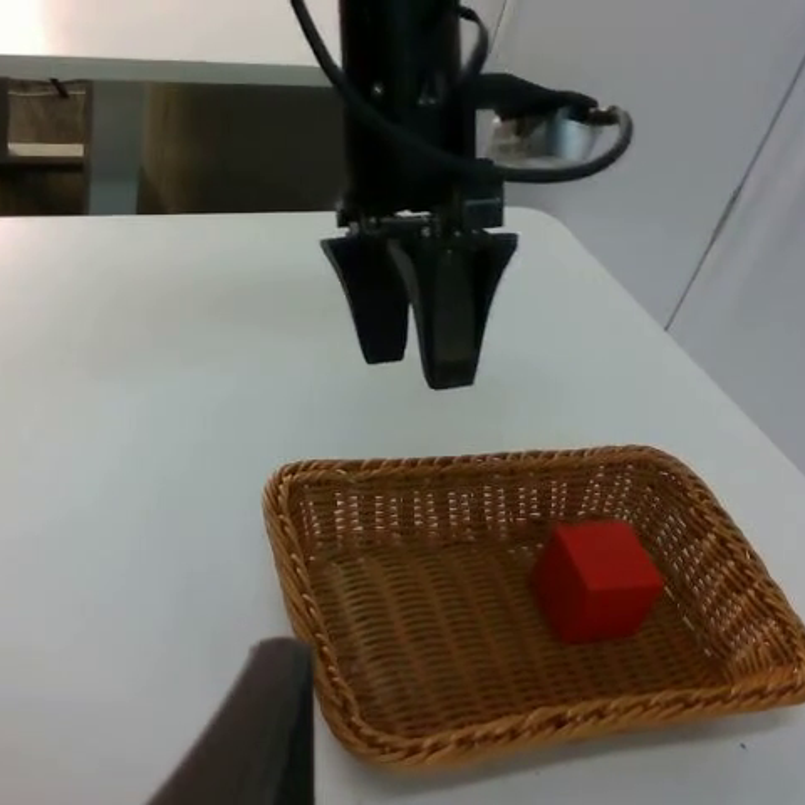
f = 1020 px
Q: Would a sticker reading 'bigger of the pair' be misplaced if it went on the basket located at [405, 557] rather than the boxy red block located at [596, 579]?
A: no
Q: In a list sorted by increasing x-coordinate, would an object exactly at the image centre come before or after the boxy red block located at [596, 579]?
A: before
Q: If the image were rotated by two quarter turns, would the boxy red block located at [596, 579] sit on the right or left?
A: left
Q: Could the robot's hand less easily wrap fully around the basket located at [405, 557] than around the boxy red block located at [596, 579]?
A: yes
